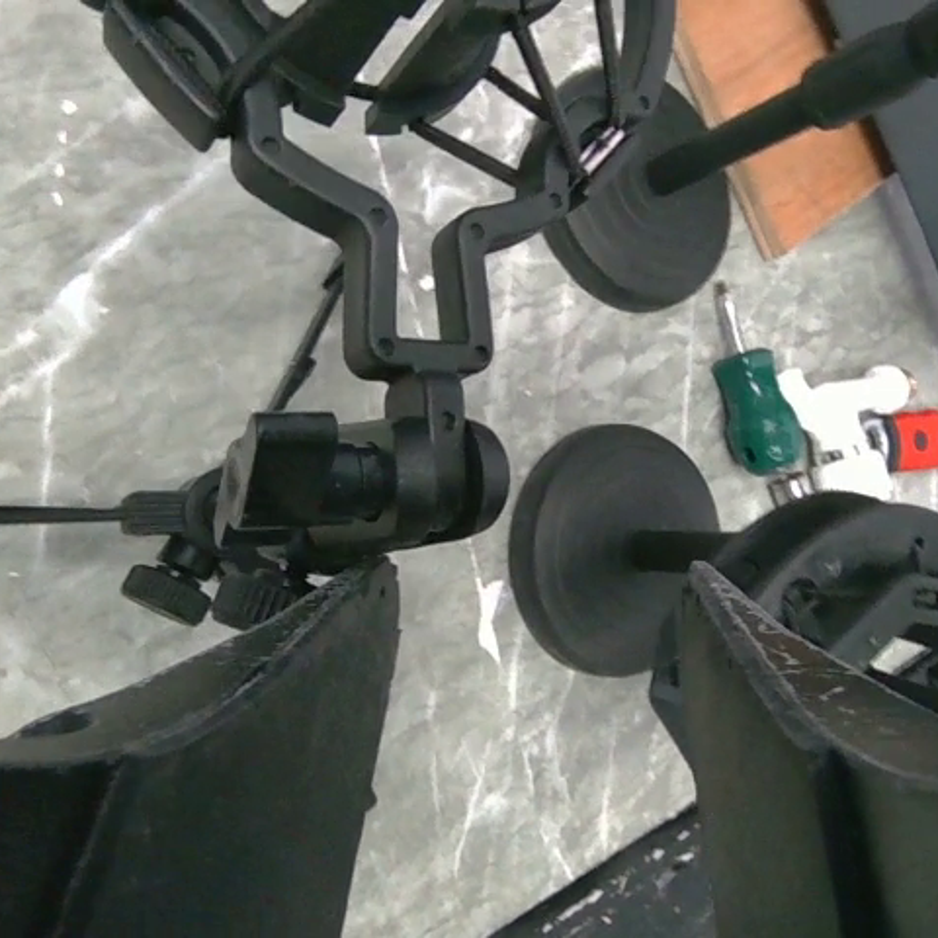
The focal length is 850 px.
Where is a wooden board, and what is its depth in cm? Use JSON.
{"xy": [747, 40], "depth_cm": 42.6}
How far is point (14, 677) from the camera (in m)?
0.24
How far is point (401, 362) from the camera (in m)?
0.18
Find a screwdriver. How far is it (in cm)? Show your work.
Location: (765, 428)
Edges: (714, 285), (776, 471)
Apparent size = sqrt((776 - 714)**2 + (471 - 285)**2) = 196 px
Physical size ~ 9.6 cm
Distance = focal length * physical size / apparent size = 850 * 9.6 / 196 = 41.6 cm
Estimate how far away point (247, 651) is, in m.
0.10
